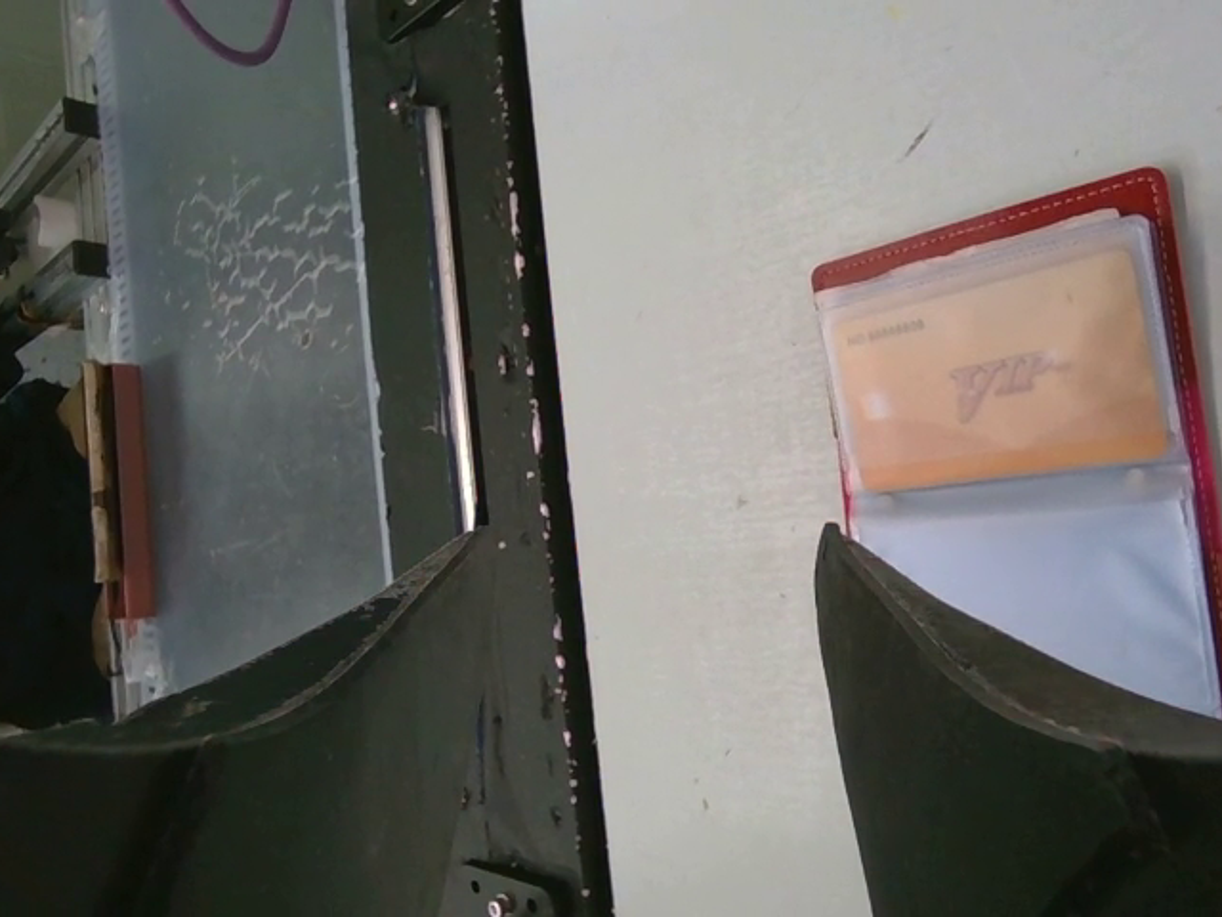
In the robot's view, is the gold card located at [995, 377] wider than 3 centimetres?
Yes

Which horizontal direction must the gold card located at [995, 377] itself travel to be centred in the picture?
Left

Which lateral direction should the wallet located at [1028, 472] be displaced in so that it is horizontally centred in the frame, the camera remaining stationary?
Left

